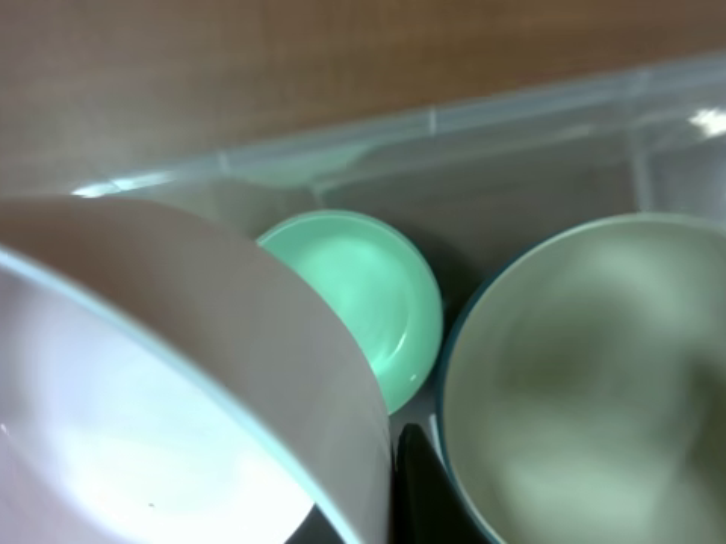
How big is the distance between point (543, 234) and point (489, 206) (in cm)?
4.1

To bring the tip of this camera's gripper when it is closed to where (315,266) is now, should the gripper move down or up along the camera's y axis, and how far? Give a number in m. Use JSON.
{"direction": "up", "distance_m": 0.037}

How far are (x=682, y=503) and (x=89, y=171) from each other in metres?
0.431

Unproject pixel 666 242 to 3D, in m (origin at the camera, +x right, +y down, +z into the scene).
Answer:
(0.158, -0.015, 0.244)

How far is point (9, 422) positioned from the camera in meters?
0.118

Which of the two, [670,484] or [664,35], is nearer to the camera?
[670,484]

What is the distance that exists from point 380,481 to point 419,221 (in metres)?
0.264

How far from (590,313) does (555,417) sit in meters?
0.068

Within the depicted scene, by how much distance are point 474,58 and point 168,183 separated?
22.1 cm

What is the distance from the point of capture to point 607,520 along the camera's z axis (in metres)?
0.284

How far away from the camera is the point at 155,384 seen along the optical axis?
0.116 metres

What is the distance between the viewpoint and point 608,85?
31.4 centimetres

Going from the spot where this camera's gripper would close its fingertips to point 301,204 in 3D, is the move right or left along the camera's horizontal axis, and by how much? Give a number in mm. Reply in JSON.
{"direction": "left", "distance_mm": 46}

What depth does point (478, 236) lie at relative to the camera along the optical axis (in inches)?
12.67

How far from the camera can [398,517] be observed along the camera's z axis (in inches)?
2.69

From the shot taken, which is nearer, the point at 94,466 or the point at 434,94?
the point at 94,466

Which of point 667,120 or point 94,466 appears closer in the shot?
point 94,466

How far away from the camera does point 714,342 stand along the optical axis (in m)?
0.266

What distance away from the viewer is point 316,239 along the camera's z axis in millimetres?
289

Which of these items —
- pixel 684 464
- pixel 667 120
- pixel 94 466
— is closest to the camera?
pixel 94 466

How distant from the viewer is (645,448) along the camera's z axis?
0.288 m

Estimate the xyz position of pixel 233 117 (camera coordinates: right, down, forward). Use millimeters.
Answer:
(-86, -104, 335)

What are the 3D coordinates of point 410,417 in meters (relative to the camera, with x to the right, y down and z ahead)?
(0.032, 0.097, 0.326)

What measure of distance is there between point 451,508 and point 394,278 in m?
0.237

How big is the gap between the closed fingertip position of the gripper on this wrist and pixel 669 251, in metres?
0.225

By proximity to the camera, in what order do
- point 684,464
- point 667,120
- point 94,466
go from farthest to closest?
point 667,120 → point 684,464 → point 94,466

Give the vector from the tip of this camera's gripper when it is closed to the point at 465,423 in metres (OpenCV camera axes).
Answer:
(0.054, 0.054, 0.187)
